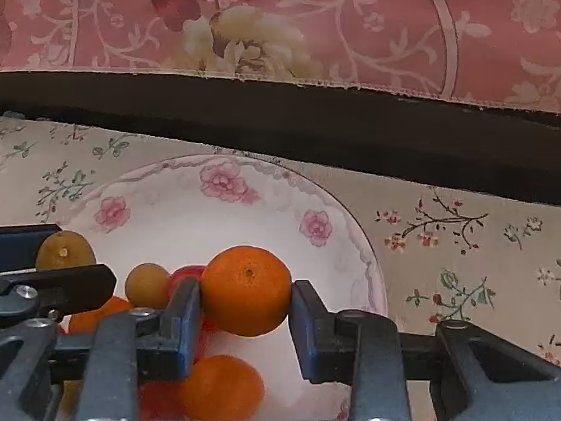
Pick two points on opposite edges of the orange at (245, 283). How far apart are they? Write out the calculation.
Real span: about 2.7 cm
Endpoints: (245, 245), (245, 336)
Span in the image = 336 - 245 = 91 px
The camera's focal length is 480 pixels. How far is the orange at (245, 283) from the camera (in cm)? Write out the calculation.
Distance = focal length * real span / span in the image = 480 * 2.7 / 91 = 14.2 cm
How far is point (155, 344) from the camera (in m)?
0.099
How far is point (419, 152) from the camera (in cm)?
25.0
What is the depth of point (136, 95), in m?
0.314
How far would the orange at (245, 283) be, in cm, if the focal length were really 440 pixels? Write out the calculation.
Distance = focal length * real span / span in the image = 440 * 2.7 / 91 = 13.1 cm
